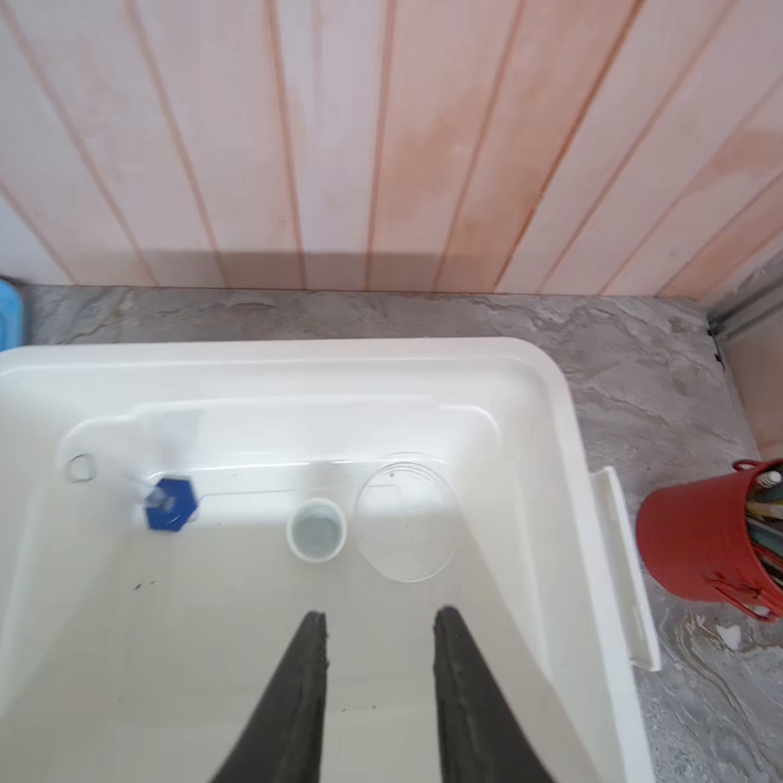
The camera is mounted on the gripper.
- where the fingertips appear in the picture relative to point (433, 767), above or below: above
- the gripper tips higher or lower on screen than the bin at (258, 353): lower
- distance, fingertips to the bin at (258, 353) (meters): 0.17
